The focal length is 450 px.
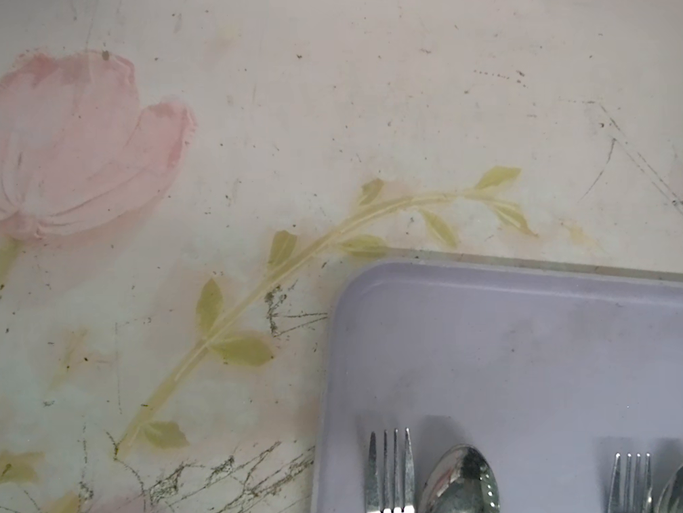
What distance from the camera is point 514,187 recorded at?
10.23 inches

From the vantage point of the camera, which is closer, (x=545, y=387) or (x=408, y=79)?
(x=545, y=387)

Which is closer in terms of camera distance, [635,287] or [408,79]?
[635,287]

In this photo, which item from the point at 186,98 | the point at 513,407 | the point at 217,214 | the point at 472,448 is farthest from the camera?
the point at 186,98

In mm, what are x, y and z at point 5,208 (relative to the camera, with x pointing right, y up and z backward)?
(-171, 22, -259)

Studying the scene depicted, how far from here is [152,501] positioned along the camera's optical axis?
213 millimetres

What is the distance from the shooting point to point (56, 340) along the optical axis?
237 millimetres

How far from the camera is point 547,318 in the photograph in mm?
233

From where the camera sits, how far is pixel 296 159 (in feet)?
0.875

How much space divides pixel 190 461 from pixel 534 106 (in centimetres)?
26.5

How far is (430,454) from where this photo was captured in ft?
0.700

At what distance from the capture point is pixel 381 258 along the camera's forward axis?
24.8cm

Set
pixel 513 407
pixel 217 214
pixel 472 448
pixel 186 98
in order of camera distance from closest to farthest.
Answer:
pixel 472 448 → pixel 513 407 → pixel 217 214 → pixel 186 98

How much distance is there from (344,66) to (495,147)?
0.102 metres

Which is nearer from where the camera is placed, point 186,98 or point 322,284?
point 322,284

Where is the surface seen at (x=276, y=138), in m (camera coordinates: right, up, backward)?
(-0.035, 0.062, -0.271)

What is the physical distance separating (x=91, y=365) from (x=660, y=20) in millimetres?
397

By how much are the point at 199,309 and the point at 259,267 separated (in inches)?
1.41

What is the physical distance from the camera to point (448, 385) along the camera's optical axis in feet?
0.733

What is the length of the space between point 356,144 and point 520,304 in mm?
126

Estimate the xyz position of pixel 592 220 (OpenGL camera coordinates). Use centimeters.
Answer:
(14.7, 1.9, -25.3)

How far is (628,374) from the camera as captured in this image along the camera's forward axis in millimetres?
223

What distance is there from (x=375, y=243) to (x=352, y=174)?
4.1 centimetres
